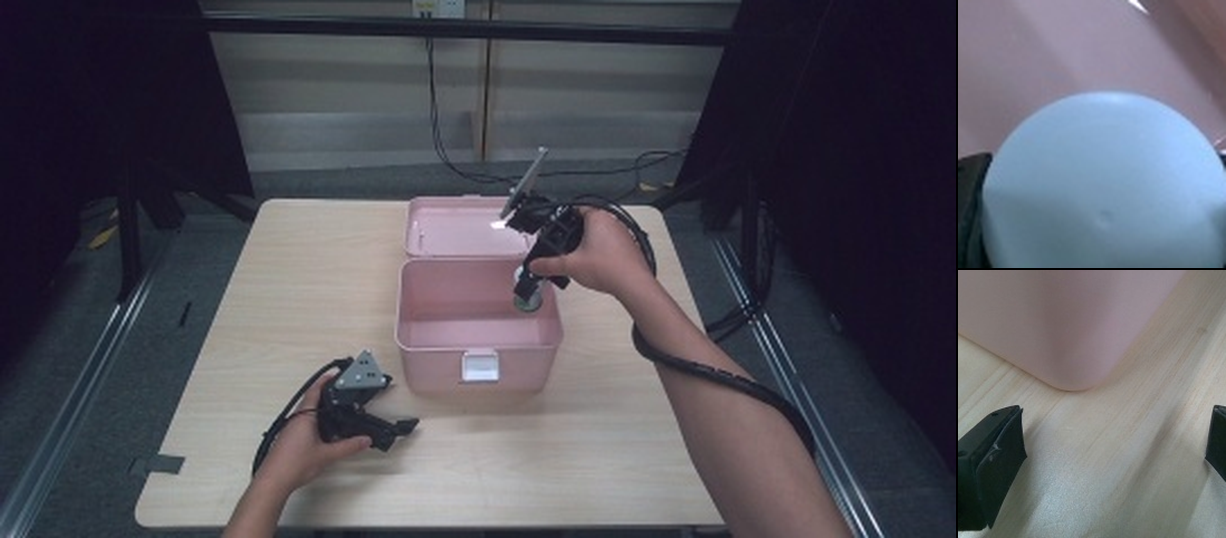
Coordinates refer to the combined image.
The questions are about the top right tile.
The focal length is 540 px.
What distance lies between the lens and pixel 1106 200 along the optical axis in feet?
0.273

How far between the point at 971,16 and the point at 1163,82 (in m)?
0.099

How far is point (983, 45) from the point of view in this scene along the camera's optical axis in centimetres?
26.2

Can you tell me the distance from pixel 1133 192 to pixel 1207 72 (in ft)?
0.623

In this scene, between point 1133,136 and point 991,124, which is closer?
point 1133,136

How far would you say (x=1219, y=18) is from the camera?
0.859 ft

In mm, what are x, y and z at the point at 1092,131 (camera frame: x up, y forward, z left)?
(0, 86, 0)

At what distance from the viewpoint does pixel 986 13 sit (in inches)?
10.30

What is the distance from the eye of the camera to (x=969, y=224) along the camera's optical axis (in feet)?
0.261

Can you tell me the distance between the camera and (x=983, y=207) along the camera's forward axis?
0.086 metres

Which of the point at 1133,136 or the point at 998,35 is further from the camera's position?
the point at 998,35

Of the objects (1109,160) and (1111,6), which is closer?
(1109,160)

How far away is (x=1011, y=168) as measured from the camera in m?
0.086

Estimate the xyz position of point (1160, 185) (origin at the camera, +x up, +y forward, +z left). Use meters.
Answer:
(-0.008, 0.084, -0.011)

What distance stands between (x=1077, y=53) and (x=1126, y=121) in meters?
0.180

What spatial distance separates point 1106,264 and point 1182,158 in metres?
0.021

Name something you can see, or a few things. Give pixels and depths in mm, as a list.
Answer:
- pale blue ball [1109, 232]: 83 mm

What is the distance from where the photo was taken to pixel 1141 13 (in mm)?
262
